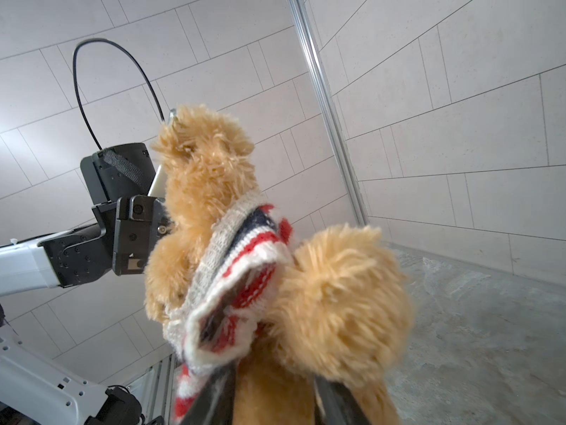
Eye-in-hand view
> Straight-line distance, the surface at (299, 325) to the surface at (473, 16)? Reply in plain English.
From the surface at (299, 325) to the surface at (473, 16) it is 0.554 m.
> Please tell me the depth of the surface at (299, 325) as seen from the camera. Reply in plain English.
Judging by eye, the surface at (299, 325) is 0.073 m from the camera.
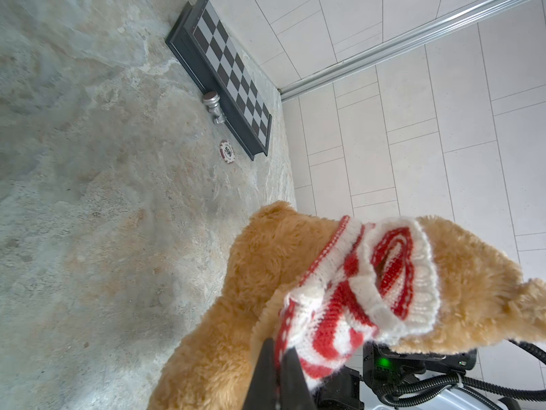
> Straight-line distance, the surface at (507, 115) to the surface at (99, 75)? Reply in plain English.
From the surface at (507, 115) to the surface at (99, 75) it is 0.874 m.
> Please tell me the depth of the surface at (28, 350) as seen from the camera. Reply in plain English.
Judging by eye, the surface at (28, 350) is 0.164 m from the camera.
